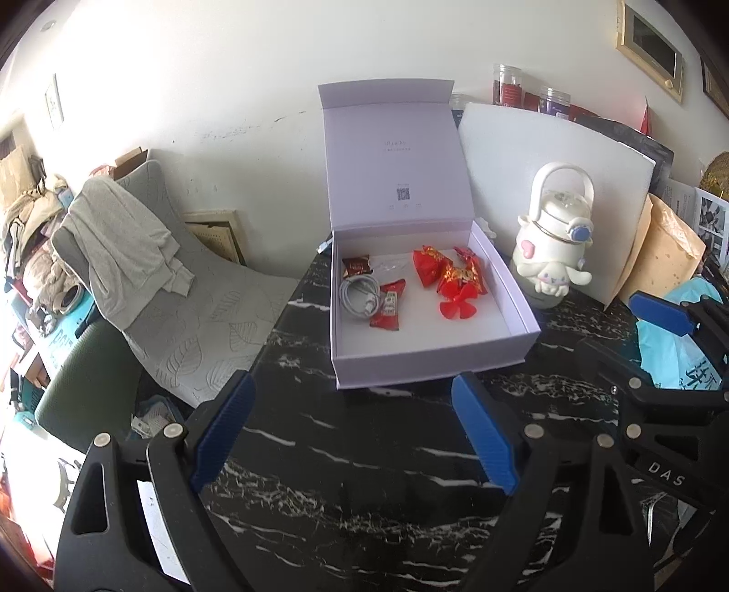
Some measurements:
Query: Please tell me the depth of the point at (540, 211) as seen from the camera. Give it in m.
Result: 0.266
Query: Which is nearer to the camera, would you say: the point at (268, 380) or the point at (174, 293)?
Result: point at (268, 380)
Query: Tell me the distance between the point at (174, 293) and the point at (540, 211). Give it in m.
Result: 0.917
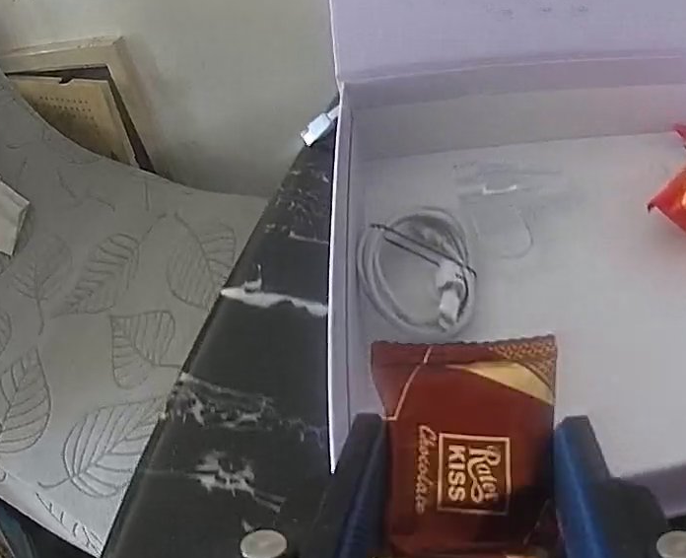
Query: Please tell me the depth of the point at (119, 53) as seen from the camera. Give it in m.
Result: 0.781
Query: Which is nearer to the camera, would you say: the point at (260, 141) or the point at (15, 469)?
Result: point at (15, 469)
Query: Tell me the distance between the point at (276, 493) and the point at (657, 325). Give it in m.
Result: 0.183
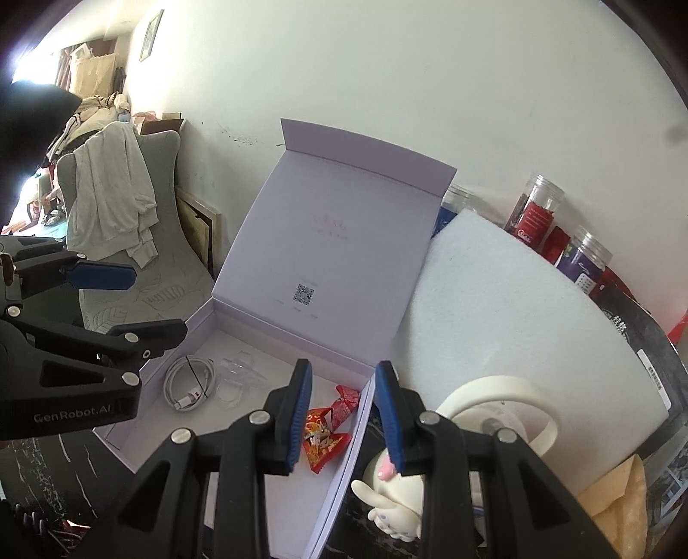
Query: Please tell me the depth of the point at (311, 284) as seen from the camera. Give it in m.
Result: 0.299
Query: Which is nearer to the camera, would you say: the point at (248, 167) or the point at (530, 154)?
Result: point at (530, 154)
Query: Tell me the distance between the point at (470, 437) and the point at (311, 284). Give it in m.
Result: 0.249
